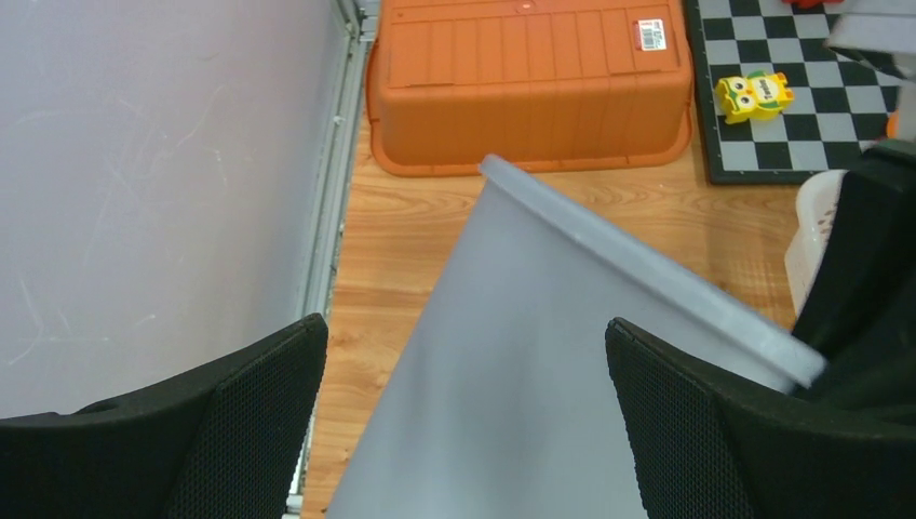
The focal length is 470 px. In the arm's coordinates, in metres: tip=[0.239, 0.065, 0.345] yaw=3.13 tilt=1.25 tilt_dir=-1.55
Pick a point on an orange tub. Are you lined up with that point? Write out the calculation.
Orange tub: at (542, 81)
Where the gripper would land if lowered straight down: (500, 409)
Error right in the picture ≈ 0.050 m
Error up in the picture ≈ 0.301 m
Picture right, in the arm's axes = (cos(yaw), sin(yaw)) = (cos(3.13), sin(3.13)) = (-1.000, 0.012)
Picture up, in the arm's axes = (-sin(yaw), cos(yaw)) = (-0.012, -1.000)
Move = error right * picture right + error up * picture up = 0.050 * (-1.000, 0.012) + 0.301 * (-0.012, -1.000) = (-0.054, -0.300) m
Goal = tip + move = (0.239, 0.065) + (-0.054, -0.300) = (0.185, -0.235) m
Distance to move = sqrt((-0.054)^2 + (-0.300)^2) = 0.305 m
Lined up (within 0.02 m)? 0.305 >= 0.02, so no
